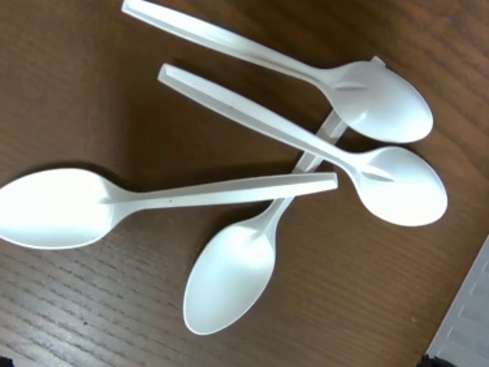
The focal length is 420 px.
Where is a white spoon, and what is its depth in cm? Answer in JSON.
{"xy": [56, 210], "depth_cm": 19.7}
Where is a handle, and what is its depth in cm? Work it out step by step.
Location: (262, 189)
Opposite edges: (135, 200), (336, 182)
Size in pixels = sqrt((336 - 135)**2 + (200 - 182)**2) = 202 px
True size ~ 9.9 cm
Depth = focal length * true size / size in pixels = 420 * 9.9 / 202 = 20.6 cm
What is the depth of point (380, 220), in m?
0.23
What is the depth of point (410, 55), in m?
0.22
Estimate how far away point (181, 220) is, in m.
0.21
